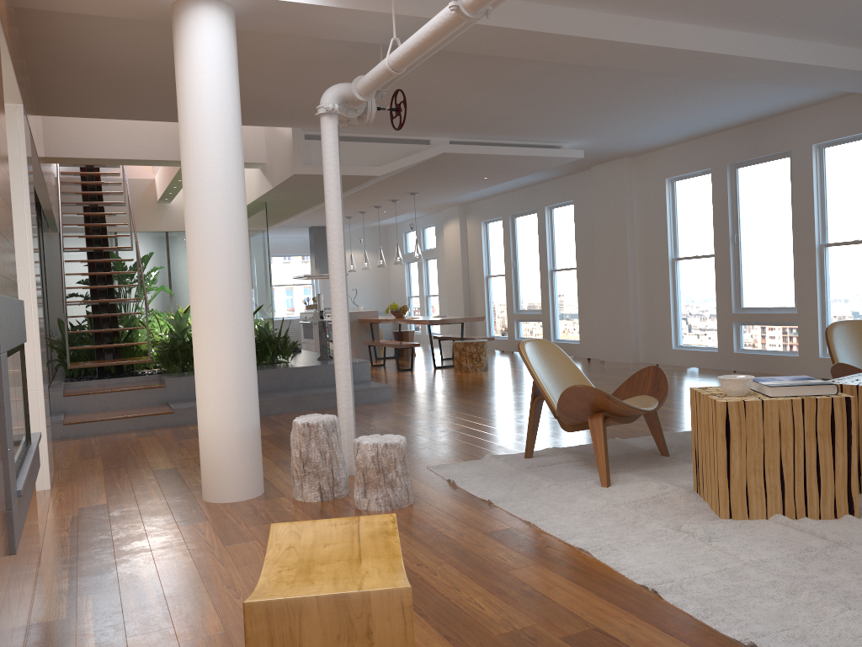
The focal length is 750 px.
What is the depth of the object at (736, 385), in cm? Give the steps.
Endpoints: (718, 377), (753, 379)
Physical span ≈ 15.6 cm
Apparent span = sqrt((753 - 718)^2 + (379 - 377)^2) = 35 px
Distance = focal length * physical span / apparent span = 750 * 15.6 / 35 = 334.3 cm
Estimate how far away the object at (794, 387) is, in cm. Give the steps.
Endpoints: (751, 387), (835, 384)
Physical span ≈ 37.9 cm
Apparent span = sqrt((835 - 751)^2 + (387 - 384)^2) = 84 px
Distance = focal length * physical span / apparent span = 750 * 37.9 / 84 = 338.4 cm
